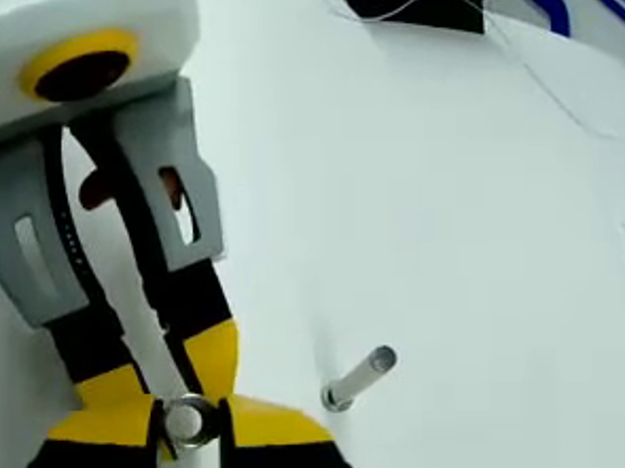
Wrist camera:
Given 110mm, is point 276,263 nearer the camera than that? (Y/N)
N.
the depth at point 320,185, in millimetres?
312
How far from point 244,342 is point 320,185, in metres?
0.130
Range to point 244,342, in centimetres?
22.8
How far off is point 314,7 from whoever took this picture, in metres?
0.500
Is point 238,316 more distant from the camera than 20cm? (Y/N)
Y.
